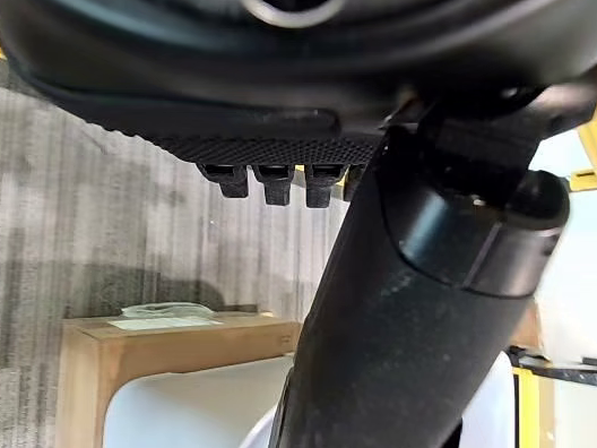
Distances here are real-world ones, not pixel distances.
The distance from the spot at (179, 275) to the spot at (353, 128) is 592 millimetres.
The spot at (204, 153) lies at roughly 95 millimetres from the camera.
From the viewpoint of this photo, the spot at (33, 155) is 478 millimetres away.
Of the spot at (320, 339) and the spot at (228, 280), the camera is farther from the spot at (228, 280).
Comparing how far the spot at (179, 275) and the spot at (353, 128) are from the camera, the nearer is the spot at (353, 128).
The camera depth at the spot at (159, 11) is 50 millimetres.
